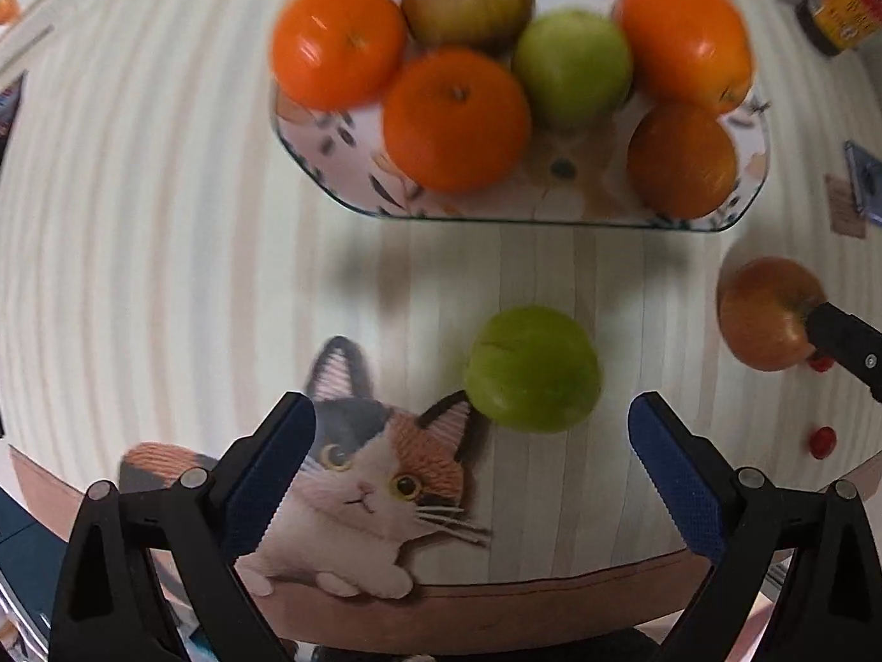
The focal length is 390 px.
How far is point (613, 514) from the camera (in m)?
0.189
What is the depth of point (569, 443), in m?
0.189
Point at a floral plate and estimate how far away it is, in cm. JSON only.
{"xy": [571, 180], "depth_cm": 18.2}
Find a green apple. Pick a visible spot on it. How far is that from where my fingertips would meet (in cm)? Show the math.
Where the fingertips would meet: at (469, 383), depth: about 13.1 cm
Green apple: at (532, 376), depth: about 14.1 cm
Ahead = object depth - fingertip depth = 14.1 - 13.1 = 1.0 cm
Right of the fingertips: about 2.3 cm
Down from the fingertips: about 0.1 cm
Distance = sqrt(ahead^2 + right^2 + down^2) = sqrt(1.0^2 + 2.3^2 + 0.1^2) = 2.5 cm
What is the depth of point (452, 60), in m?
0.135
